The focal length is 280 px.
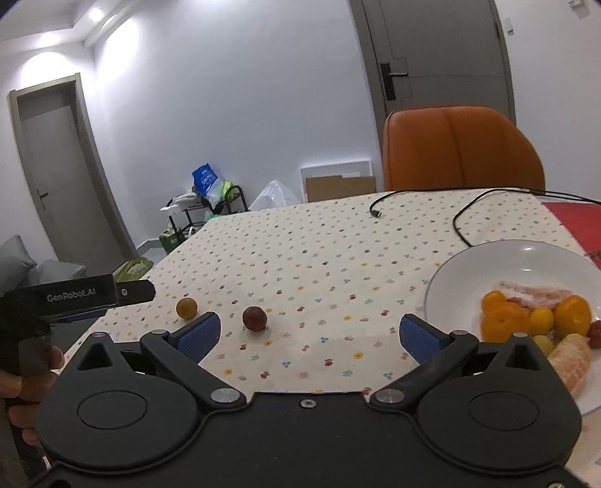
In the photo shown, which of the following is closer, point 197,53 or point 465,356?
point 465,356

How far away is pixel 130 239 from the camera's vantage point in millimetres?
2448

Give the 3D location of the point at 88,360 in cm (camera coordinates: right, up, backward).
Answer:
(-6.9, -3.5, -6.2)

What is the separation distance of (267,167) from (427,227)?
1.624 meters

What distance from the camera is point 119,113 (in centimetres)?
189.6

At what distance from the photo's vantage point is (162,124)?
6.122 feet

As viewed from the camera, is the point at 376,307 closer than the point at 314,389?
No

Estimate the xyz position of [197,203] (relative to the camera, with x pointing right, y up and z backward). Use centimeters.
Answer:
(-85.8, 34.4, -201.8)

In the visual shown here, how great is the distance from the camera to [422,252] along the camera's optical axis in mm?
335

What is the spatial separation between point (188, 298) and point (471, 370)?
31.6 centimetres

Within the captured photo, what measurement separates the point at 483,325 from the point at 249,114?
1.847 metres

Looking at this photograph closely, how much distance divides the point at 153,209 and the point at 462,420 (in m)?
2.767

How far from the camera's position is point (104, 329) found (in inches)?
12.78

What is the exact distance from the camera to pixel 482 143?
583mm

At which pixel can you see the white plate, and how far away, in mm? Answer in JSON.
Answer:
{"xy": [470, 263], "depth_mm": 245}

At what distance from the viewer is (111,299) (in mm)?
158

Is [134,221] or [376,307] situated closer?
[376,307]

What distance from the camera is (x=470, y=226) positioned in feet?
1.179
